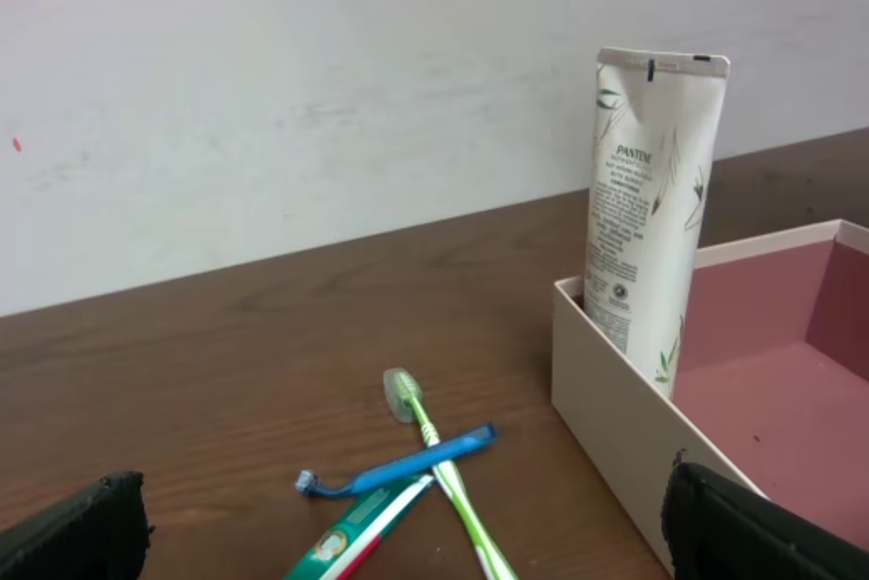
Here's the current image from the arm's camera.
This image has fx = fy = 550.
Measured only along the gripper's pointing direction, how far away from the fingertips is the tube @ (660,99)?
Looks like 16.6 cm.

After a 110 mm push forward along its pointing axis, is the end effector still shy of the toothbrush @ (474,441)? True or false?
true

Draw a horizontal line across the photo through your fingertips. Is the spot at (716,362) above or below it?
The spot at (716,362) appears above the fingertips in the photo.

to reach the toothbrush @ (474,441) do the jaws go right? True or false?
true

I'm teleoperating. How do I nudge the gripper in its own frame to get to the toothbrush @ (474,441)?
It's 4.6 cm right, 13.9 cm down and 17.8 cm forward in the gripper's frame.

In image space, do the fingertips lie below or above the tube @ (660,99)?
In the photo, the fingertips are below the tube @ (660,99).

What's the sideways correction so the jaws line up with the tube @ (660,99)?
About 11.0 cm right, I think.

